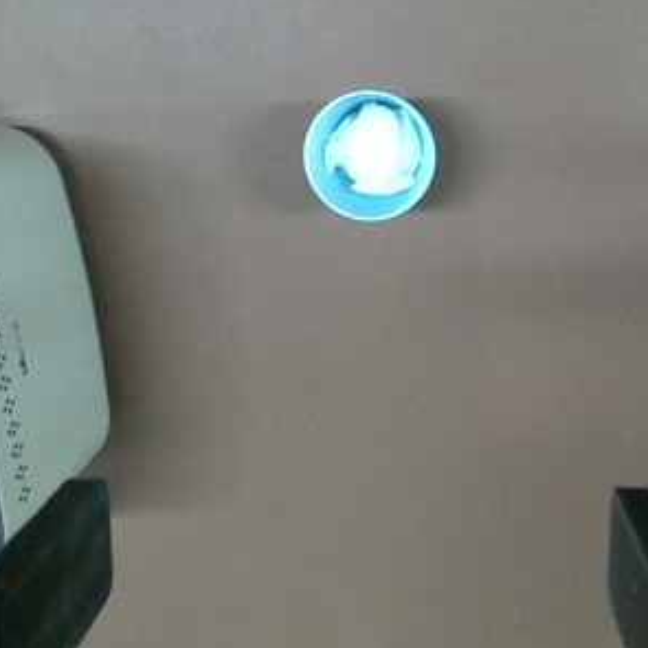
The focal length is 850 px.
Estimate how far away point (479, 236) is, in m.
0.591
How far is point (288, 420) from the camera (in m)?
0.618
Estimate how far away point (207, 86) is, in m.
0.578
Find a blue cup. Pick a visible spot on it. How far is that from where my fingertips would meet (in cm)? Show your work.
Where the fingertips would meet: at (362, 533), depth ≈ 16.4 cm
Blue cup: at (367, 152), depth ≈ 53.8 cm
Ahead = object depth − fingertip depth = 53.8 − 16.4 = 37.4 cm
Right of the fingertips ≈ -2.0 cm
Down from the fingertips ≈ -9.9 cm
Distance = √(ahead² + right² + down²) = √(37.4² + (-2.0)² + (-9.9)²) = 38.7 cm
